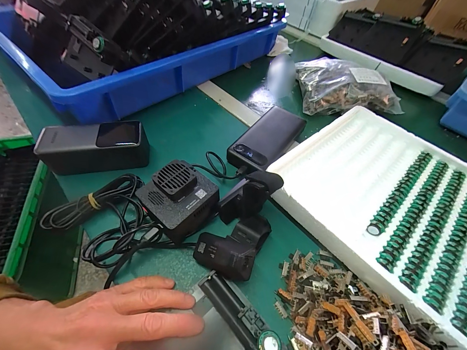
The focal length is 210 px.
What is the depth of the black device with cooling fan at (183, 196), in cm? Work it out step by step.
Edge pixels: (153, 174), (204, 225)
Physical size ~ 9.0 cm
Size in pixels = sqrt((204 - 153)**2 + (225 - 174)**2) = 72 px
Depth = focal length * physical size / size in pixels = 210 * 9.0 / 72 = 26.2 cm
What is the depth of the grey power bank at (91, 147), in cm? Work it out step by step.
Edge pixels: (34, 153), (149, 144)
Physical size ~ 16.9 cm
Size in pixels = sqrt((149 - 34)**2 + (153 - 144)**2) = 115 px
Depth = focal length * physical size / size in pixels = 210 * 16.9 / 115 = 30.9 cm
